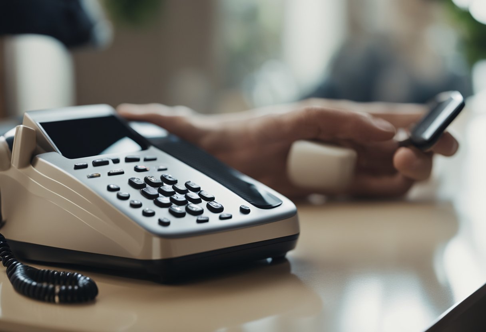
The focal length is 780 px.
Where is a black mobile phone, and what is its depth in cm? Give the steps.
Location: (435, 120)
Endpoints: (413, 145), (459, 92)
Apparent size = √((459 - 413)² + (145 - 92)²) = 70 px
Real size ≈ 7.1 cm
Depth = focal length · real size / apparent size = 780 · 7.1 / 70 = 79.1 cm
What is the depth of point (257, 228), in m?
0.613
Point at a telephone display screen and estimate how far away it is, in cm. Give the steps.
Location: (92, 137)
Endpoints: (45, 133), (146, 143)
Apparent size = √((146 - 45)² + (143 - 133)²) = 101 px
Real size ≈ 8.8 cm
Depth = focal length · real size / apparent size = 780 · 8.8 / 101 = 68.0 cm
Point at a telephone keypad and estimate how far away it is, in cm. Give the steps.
Location: (165, 194)
Endpoints: (74, 164), (248, 212)
Apparent size = √((248 - 74)² + (212 - 164)²) = 180 px
Real size ≈ 14.0 cm
Depth = focal length · real size / apparent size = 780 · 14.0 / 180 = 60.7 cm
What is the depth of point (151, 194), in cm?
60.4
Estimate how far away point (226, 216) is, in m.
0.603
